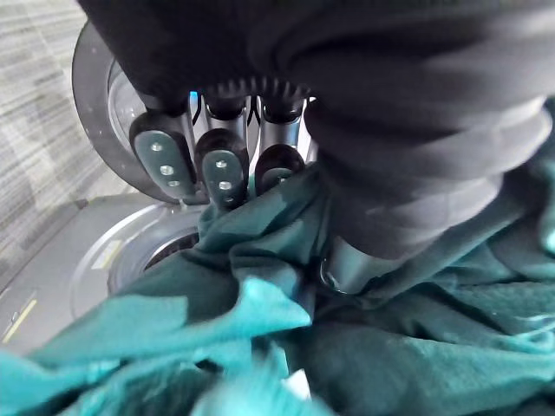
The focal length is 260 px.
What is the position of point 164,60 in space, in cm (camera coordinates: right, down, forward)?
(-3.0, -4.0, 6.6)

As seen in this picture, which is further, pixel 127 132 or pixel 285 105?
pixel 127 132

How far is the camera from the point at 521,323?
0.080 m

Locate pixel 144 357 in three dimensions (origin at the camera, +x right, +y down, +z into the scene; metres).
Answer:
(-0.044, 0.044, 0.082)

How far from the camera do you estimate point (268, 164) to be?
0.103 metres

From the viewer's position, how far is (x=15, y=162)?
0.600 metres

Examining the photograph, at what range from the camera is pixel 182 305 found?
0.093m

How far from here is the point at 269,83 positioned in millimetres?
68

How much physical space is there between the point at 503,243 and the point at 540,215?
0.013 meters

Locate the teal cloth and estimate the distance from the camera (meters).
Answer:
(389,347), 0.095 meters

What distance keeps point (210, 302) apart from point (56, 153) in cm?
86.8

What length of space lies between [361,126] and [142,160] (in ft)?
0.286

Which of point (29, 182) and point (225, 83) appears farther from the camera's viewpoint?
point (29, 182)

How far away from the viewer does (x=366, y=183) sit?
0.066 m

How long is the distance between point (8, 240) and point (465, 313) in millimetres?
827

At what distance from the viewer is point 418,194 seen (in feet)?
0.204

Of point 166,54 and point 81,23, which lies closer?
point 166,54

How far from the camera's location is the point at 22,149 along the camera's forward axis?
617mm
